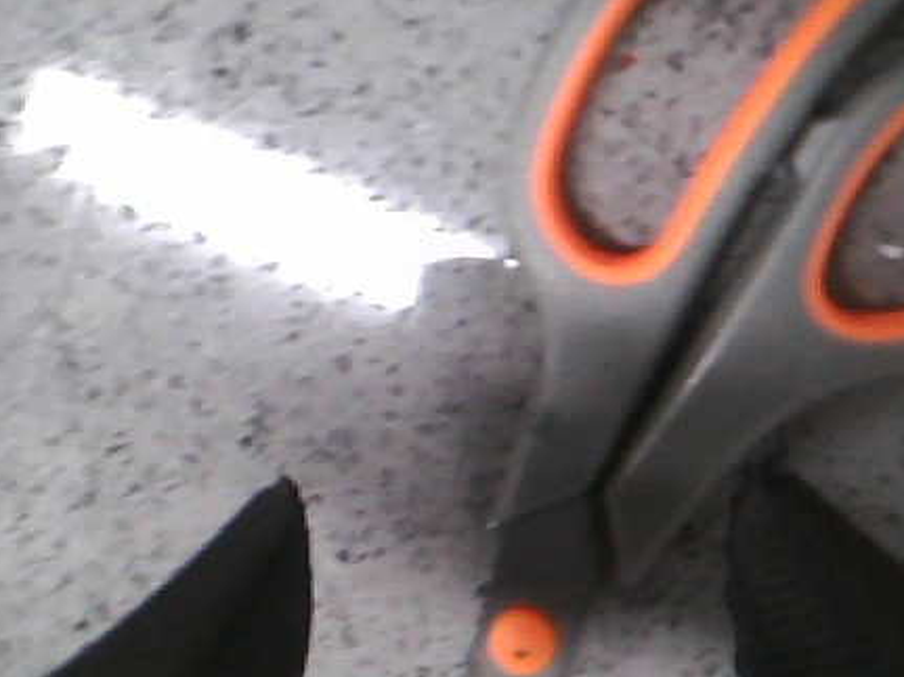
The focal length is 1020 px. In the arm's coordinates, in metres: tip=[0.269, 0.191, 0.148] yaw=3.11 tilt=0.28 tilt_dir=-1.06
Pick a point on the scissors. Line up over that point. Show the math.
Scissors: pixel (689, 252)
Where the gripper would land: (562, 470)
Gap right in the picture: about 0.018 m
Gap up in the picture: about 0.032 m
Picture right, in the arm's axes = (cos(yaw), sin(yaw)) = (cos(3.11), sin(3.11)) = (-1.000, 0.032)
Picture up, in the arm's axes = (-sin(yaw), cos(yaw)) = (-0.032, -1.000)
Move = gap right * picture right + gap up * picture up = 0.018 * (-1.000, 0.032) + 0.032 * (-0.032, -1.000) = (-0.019, -0.031) m
Goal = tip + move = (0.269, 0.191) + (-0.019, -0.031) = (0.250, 0.160) m
Length of the move = sqrt((-0.019)^2 + (-0.031)^2) = 0.036 m
Lined up before moving (within 0.02 m)? 0.036 >= 0.02, so no
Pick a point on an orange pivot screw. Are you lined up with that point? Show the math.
Orange pivot screw: pixel (521, 640)
Where the gripper would land: (562, 470)
Gap right in the picture: about -0.006 m
Gap up in the picture: about -0.023 m
Picture right, in the arm's axes = (cos(yaw), sin(yaw)) = (cos(3.11), sin(3.11)) = (-1.000, 0.032)
Picture up, in the arm's axes = (-sin(yaw), cos(yaw)) = (-0.032, -1.000)
Move = gap right * picture right + gap up * picture up = -0.006 * (-1.000, 0.032) + (-0.023) * (-0.032, -1.000) = (0.007, 0.023) m
Goal = tip + move = (0.269, 0.191) + (0.007, 0.023) = (0.276, 0.214) m
Length of the move = sqrt(0.007^2 + 0.023^2) = 0.024 m
Lined up (within 0.02 m)? 0.024 >= 0.02, so no
